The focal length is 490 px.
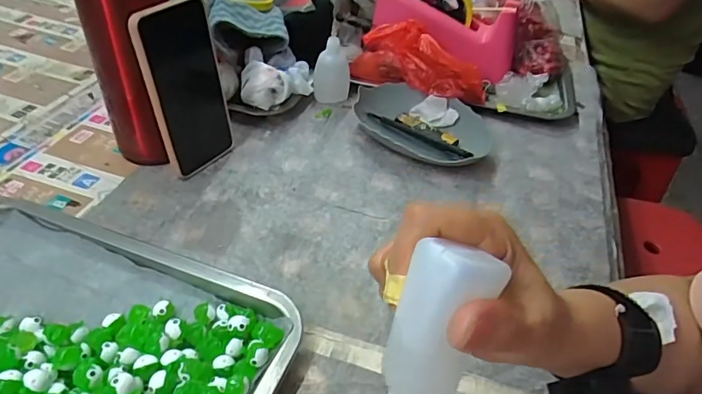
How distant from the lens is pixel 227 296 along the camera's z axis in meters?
0.37

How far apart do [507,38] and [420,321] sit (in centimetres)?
55.7

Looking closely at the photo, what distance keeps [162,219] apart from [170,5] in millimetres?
189

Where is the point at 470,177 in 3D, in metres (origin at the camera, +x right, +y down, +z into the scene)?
(0.127, -0.021, 0.516)

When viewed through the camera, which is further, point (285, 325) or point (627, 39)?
point (627, 39)

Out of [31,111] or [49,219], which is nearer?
[49,219]

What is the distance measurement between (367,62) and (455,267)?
1.615 ft

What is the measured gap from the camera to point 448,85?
1.889 feet

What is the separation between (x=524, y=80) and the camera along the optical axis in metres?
0.61

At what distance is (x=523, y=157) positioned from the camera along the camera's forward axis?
1.793ft

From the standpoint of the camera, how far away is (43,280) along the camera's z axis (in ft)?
1.27

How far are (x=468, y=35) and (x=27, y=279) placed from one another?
559mm

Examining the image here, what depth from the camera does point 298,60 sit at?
23.54 inches

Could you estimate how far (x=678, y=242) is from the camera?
33.32 inches

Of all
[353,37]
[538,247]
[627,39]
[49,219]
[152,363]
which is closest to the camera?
[152,363]

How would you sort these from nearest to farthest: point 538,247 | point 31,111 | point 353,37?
1. point 538,247
2. point 31,111
3. point 353,37

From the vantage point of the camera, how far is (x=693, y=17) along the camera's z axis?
3.069ft

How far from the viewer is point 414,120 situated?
1.866 feet

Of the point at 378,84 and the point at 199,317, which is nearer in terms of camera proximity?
the point at 199,317

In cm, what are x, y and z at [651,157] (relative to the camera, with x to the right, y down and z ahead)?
(66.7, -8.8, 108.1)

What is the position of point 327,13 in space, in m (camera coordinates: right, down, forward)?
(-0.031, -0.244, 0.645)

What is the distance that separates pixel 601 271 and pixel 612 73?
727mm

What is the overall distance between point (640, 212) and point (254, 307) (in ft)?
2.71
